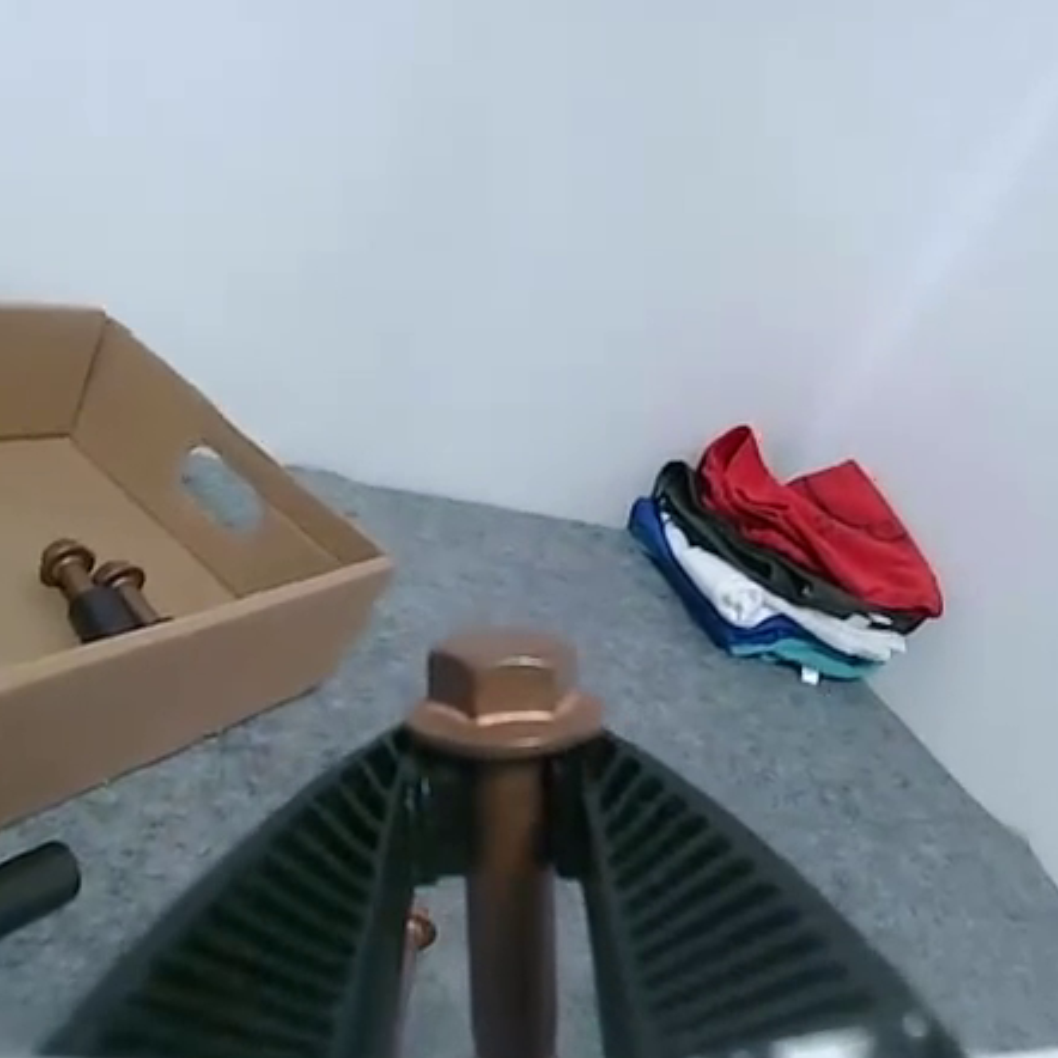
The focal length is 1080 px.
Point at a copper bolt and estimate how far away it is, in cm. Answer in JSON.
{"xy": [65, 558], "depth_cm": 41.5}
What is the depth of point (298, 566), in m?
0.463
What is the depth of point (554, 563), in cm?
68.4
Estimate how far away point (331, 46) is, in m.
0.489
